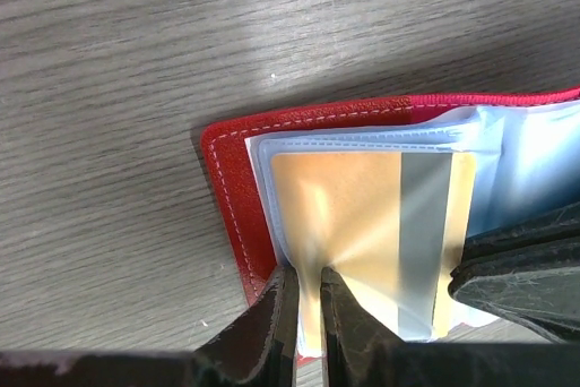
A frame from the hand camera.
Q: Is the red folding card holder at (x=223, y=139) found on the right side of the jaws from the camera's view?
A: nope
Q: Distance the end effector must still advance to draw level with the red folding card holder?
A: ~0.015 m
Q: How far does the tan credit card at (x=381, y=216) sit to either side of the jaws?
A: right 0.024 m
